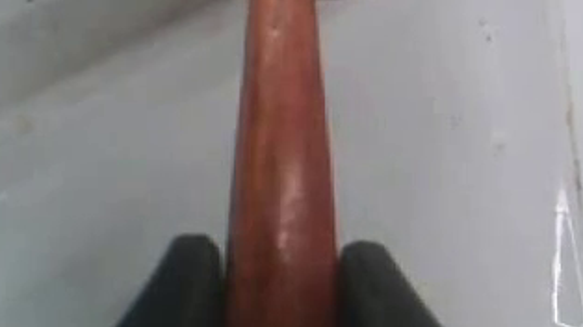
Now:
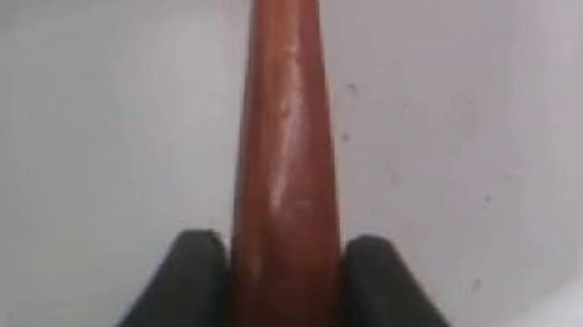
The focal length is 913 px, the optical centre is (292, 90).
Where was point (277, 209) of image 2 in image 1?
moved
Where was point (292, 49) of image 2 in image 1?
moved
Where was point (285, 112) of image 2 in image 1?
moved
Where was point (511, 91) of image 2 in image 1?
[434, 204]
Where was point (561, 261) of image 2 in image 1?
out of view
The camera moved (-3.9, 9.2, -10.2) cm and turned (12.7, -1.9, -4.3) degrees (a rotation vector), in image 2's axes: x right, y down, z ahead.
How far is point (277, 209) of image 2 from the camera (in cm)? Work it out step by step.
Match in image 1: it moved, so can't triangulate
Depth by eye: about 10.7 cm
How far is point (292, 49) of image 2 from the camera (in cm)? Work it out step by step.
Match in image 1: it moved, so can't triangulate
Depth by eye: about 11.3 cm
